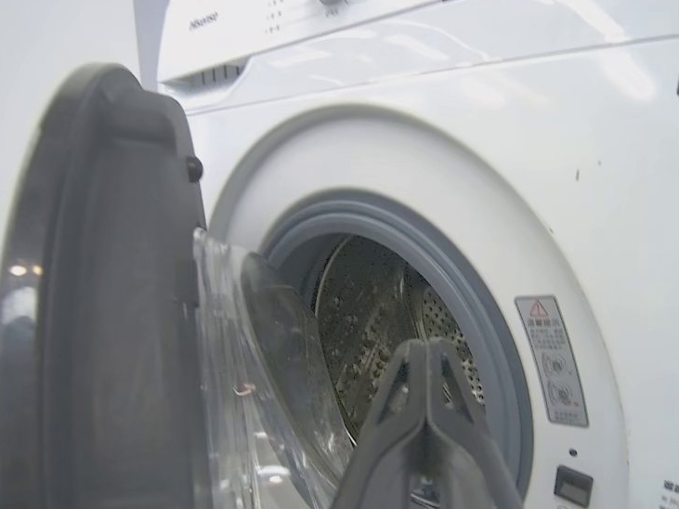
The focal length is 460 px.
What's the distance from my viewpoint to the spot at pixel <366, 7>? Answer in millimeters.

281

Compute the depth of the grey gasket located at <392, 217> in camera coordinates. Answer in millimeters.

306

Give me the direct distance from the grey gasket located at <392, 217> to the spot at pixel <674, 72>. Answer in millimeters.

176

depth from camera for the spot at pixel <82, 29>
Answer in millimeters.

1464

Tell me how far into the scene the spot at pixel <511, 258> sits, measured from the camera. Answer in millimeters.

249

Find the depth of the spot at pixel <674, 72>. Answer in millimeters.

171

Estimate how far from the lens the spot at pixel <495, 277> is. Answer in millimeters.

260

